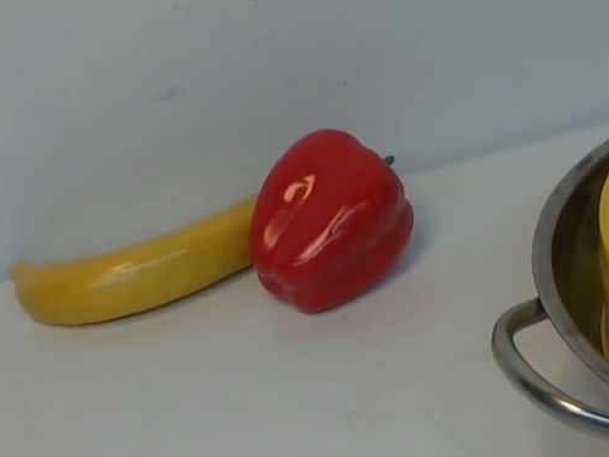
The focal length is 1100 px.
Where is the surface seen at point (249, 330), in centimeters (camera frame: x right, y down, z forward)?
(-2.9, 5.4, 58.1)

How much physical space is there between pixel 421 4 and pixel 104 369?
0.892 ft

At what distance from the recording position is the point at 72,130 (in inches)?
24.70

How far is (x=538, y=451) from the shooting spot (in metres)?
0.471

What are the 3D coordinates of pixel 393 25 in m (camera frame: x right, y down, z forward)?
(0.051, -0.116, 0.641)

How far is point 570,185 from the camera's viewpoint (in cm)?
50.9

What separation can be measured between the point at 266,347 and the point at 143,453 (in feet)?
0.292

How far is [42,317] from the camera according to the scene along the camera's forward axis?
1.996 ft

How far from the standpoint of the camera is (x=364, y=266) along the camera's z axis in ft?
1.881

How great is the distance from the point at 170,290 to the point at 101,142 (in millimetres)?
99

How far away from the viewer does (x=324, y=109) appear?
2.157ft

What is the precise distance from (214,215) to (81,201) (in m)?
0.088

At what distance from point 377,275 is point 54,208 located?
20.0 cm

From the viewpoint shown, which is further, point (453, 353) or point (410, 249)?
point (410, 249)

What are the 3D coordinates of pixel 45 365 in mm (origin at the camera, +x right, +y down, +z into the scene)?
(-137, 73, 583)

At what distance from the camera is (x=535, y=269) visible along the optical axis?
1.511 ft

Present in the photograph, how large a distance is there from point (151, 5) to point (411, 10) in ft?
0.484

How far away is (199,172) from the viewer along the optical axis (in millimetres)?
659

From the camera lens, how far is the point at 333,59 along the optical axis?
25.29 inches

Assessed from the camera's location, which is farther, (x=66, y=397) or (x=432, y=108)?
(x=432, y=108)
